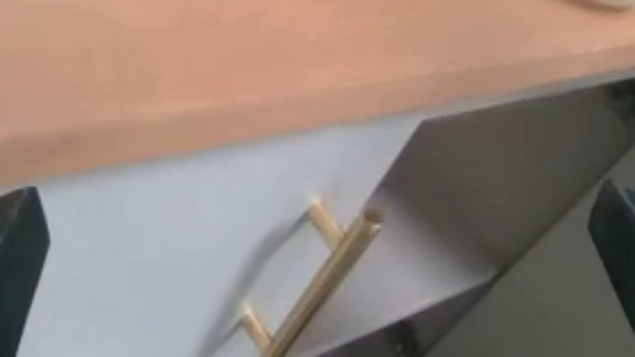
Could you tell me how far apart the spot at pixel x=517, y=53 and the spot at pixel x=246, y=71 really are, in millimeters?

I'd say 127mm.

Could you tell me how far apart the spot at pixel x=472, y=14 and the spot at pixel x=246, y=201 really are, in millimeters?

I'd say 112mm.

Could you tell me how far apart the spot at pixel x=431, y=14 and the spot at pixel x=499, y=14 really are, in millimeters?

I'd say 40mm.

